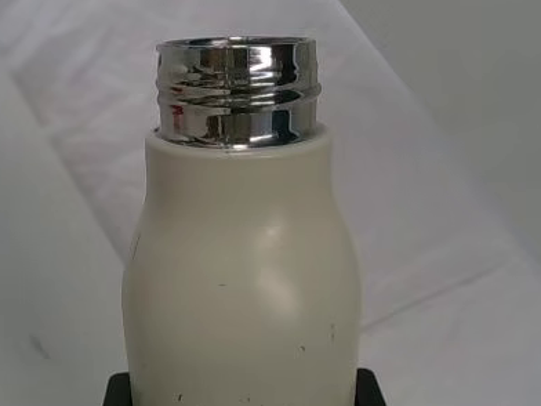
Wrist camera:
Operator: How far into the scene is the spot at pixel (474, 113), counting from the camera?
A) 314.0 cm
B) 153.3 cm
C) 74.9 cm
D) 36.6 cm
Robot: C
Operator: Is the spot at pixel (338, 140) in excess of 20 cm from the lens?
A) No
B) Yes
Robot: B
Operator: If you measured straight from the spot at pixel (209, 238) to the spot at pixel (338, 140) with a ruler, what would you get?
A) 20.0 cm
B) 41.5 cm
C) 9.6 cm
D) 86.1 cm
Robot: B
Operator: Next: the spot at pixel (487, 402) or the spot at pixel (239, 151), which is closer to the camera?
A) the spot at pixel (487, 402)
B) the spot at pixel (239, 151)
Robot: B
